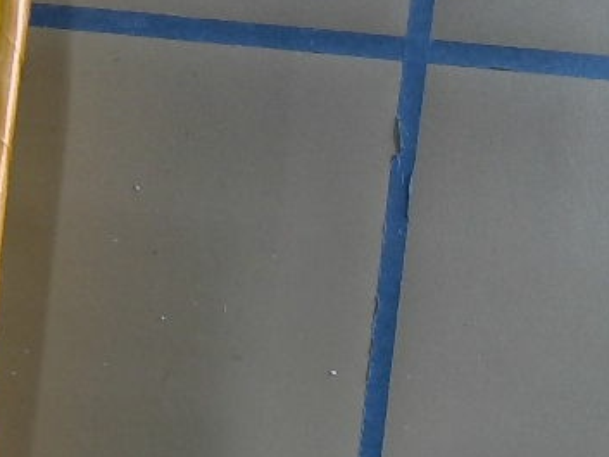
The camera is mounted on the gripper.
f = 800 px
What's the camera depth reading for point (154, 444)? Approximately 34.0 centimeters.
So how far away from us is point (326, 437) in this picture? Approximately 34.1 centimeters.
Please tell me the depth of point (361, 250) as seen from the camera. Approximately 34.2 centimeters.
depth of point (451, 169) Approximately 34.2 centimeters.
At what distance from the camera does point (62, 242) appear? Approximately 34.2 centimeters.
